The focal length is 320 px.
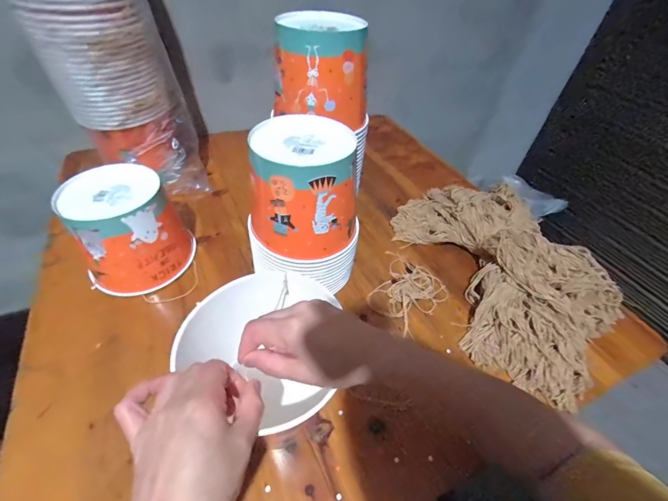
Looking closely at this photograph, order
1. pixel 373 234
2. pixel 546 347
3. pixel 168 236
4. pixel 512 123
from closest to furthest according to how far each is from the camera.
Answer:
pixel 546 347, pixel 168 236, pixel 373 234, pixel 512 123

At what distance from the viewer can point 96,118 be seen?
53.6 cm

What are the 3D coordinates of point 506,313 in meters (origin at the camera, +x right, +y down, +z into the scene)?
(0.245, 0.090, 0.450)

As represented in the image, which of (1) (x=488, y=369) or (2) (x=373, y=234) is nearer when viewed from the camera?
(1) (x=488, y=369)

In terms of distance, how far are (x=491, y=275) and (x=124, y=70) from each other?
68.5 centimetres

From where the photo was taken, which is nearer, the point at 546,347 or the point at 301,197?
the point at 301,197

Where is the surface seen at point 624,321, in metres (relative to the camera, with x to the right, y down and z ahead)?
(0.460, 0.112, 0.500)

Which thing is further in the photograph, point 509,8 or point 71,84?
point 509,8

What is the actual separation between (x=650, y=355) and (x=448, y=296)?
0.299 metres

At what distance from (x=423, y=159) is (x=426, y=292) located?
455 millimetres

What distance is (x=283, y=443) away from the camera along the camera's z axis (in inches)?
14.32

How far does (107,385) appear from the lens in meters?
0.389

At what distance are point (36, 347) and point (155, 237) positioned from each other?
200 mm

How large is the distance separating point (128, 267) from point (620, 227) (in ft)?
2.193

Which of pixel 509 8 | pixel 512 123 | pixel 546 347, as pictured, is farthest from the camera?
pixel 512 123

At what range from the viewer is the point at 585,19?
27.08 inches

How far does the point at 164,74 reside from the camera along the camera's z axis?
0.595 meters

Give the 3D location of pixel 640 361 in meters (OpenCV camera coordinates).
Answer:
(0.457, 0.165, 0.473)

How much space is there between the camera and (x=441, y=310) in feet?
1.645

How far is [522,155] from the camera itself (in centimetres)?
130.5

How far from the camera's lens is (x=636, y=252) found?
41.2 cm

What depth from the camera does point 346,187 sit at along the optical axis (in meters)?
0.390

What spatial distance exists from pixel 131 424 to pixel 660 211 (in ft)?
1.762
